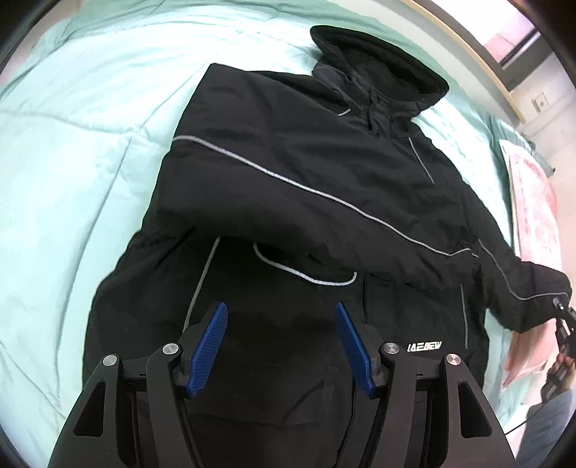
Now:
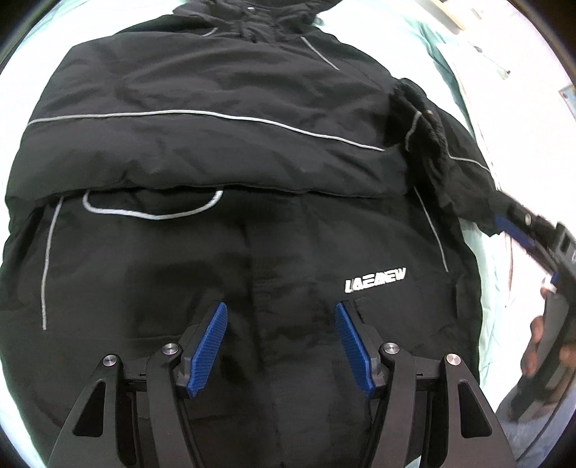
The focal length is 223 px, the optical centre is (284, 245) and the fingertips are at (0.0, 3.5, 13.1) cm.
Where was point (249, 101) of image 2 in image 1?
[377, 204]
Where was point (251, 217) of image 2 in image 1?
[369, 294]
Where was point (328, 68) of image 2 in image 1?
[426, 179]
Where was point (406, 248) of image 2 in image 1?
[445, 328]
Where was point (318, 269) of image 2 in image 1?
[395, 334]
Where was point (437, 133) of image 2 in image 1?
[493, 248]
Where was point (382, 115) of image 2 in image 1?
[454, 226]
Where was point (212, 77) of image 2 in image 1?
[353, 171]
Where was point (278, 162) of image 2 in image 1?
[396, 264]
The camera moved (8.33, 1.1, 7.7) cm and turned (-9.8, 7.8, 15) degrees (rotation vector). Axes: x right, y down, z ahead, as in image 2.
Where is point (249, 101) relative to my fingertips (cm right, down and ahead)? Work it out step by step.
Match in image 1: (377, 204)
Lens distortion: too large to triangulate
Estimated depth: about 15.8 cm
Right of the camera: about -2.9 cm
Down from the camera: about -12.1 cm
From the fingertips = (right, down, depth) - fingertips = (-2.9, -12.1, 15.8) - (0.0, 3.5, 13.1) = (-2.9, -15.6, 2.7) cm
Would closing now pinch that exact spot? no
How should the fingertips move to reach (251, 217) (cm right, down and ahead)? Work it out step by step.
Match in image 1: (369, 294)
Lens distortion: too large to triangulate
Estimated depth: about 14.3 cm
Right of the camera = (x - centre x) * depth / focal length = (251 - 284) * 14.3 / 223 = -2.1 cm
Down from the camera = (y - centre y) * depth / focal length = (217 - 245) * 14.3 / 223 = -1.8 cm
From the fingertips = (right, down, depth) - fingertips = (-2.1, -1.8, 14.3) - (0.0, 3.5, 13.1) = (-2.1, -5.3, 1.2) cm
Would closing now pinch that exact spot? no
